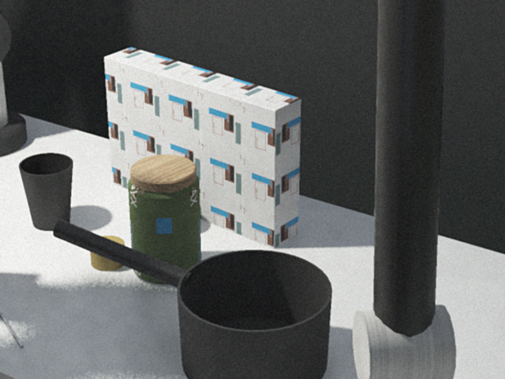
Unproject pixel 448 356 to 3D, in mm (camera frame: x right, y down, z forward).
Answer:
(187, 159, 1061)

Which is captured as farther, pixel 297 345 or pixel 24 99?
pixel 24 99

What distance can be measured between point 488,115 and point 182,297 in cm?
63.9

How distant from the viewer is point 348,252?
4.843 ft

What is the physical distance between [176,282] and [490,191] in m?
0.647

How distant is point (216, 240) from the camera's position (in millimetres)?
1505

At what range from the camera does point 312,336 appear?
1.175 metres

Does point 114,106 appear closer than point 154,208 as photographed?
No

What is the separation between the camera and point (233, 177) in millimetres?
1486

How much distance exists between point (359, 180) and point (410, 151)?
0.830 m

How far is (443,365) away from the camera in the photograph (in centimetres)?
106.3

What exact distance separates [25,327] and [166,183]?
0.781ft

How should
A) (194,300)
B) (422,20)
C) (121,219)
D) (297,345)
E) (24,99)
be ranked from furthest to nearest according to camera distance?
(24,99) > (121,219) > (194,300) > (297,345) > (422,20)

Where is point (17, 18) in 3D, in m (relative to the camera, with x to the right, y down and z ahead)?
(-0.450, -0.327, 2.129)

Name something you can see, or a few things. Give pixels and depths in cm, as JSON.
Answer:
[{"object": "cup", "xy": [47, 188], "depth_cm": 148.9}]

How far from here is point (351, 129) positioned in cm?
179.9

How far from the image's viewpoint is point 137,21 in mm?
1964

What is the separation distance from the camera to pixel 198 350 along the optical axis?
1.183 metres
